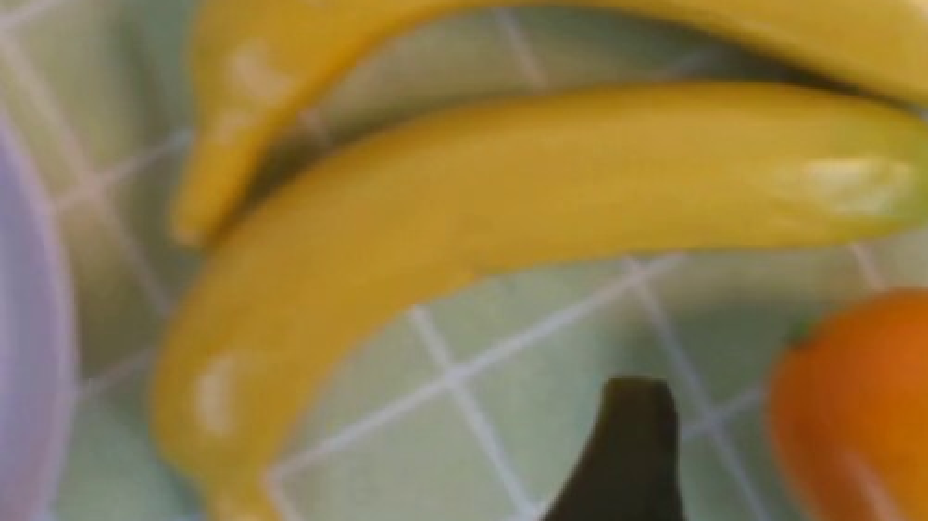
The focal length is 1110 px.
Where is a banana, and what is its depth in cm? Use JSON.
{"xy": [464, 195], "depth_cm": 21.5}
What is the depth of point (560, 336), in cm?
26.0
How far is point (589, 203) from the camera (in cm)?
21.5
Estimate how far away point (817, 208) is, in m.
0.217
